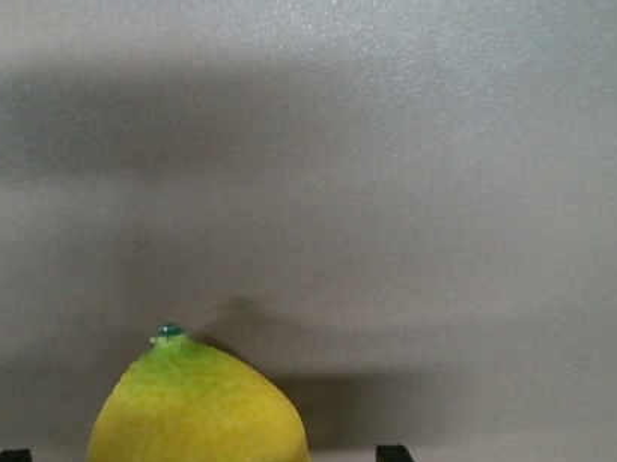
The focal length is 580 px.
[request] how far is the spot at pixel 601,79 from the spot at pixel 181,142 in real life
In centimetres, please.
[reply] My estimate is 11.0 centimetres.
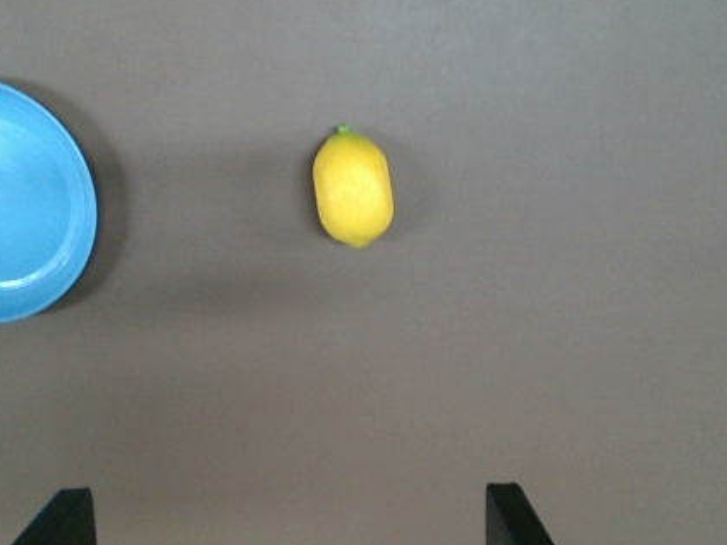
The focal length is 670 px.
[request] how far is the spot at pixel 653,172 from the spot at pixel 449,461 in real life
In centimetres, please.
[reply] My estimate is 30.7 centimetres.
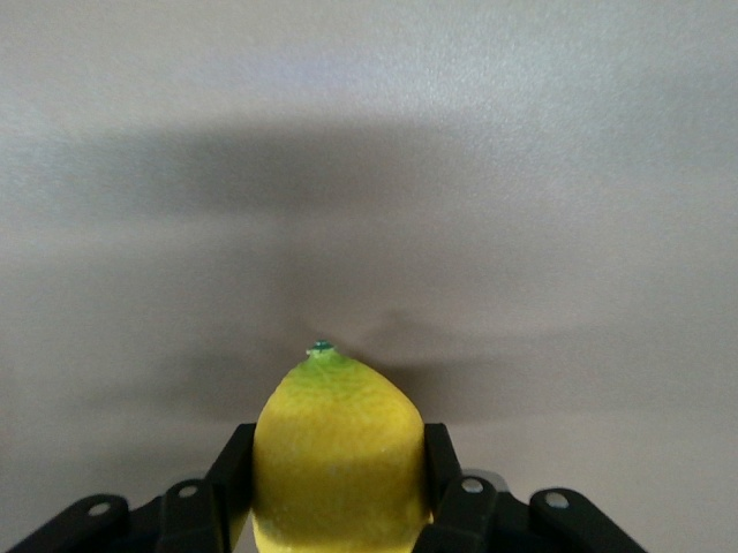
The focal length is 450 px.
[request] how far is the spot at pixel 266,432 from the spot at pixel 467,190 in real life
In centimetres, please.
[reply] My estimate is 10.4 centimetres.
